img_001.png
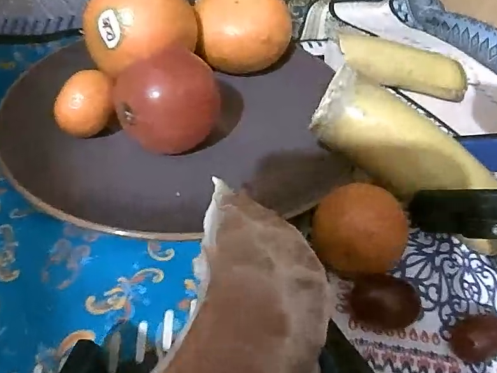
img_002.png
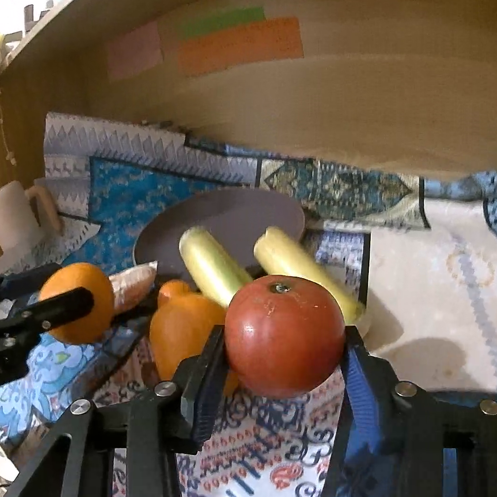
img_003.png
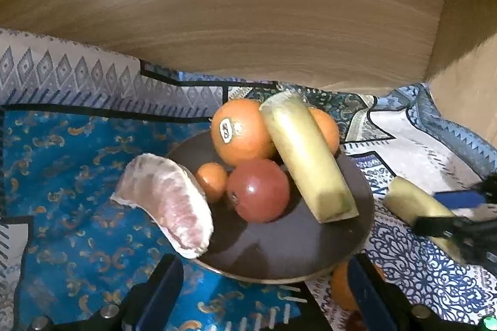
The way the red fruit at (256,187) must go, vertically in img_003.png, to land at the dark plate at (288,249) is down.
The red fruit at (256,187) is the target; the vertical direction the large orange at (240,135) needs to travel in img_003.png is down.
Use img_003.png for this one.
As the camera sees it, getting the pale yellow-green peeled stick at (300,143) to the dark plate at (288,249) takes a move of 1 cm to the left, 8 cm down and 1 cm back.
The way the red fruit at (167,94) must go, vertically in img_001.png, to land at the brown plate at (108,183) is down.
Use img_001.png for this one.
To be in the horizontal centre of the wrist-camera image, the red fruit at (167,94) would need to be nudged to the right.
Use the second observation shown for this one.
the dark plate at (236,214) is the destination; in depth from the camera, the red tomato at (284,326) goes farther
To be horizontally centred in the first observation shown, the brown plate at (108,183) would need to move right.
